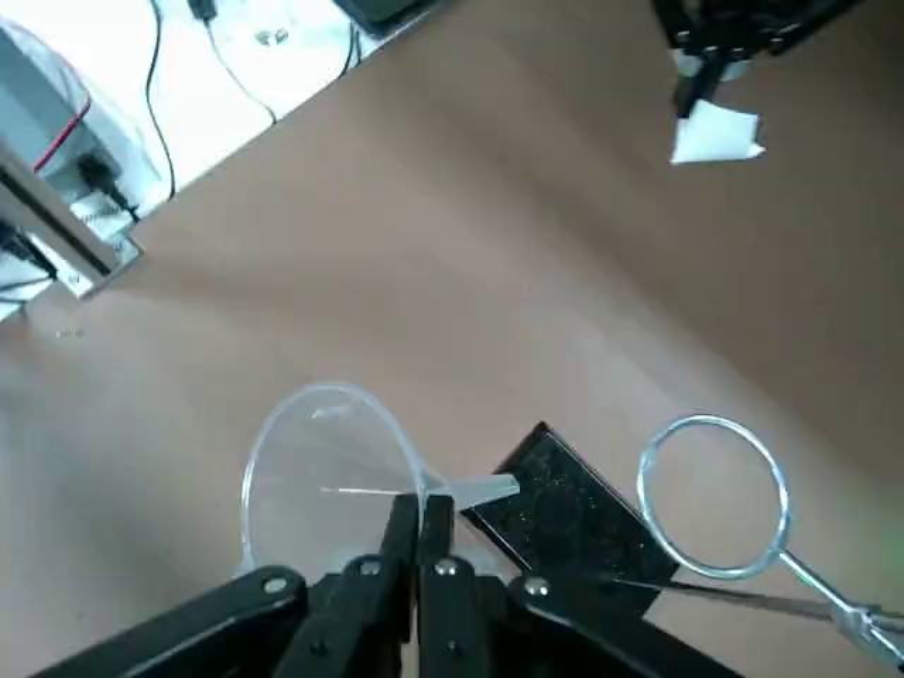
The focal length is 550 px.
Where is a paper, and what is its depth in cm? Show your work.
Location: (714, 134)
Edges: (715, 105), (718, 160)
Apparent size = √((718 − 715)² + (160 − 105)²) = 55 px
True size ≈ 3.2 cm
Distance = focal length × true size ÷ apparent size = 550 × 3.2 ÷ 55 = 32.0 cm
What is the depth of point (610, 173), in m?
0.736
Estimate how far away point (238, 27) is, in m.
0.753
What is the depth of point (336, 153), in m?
0.700
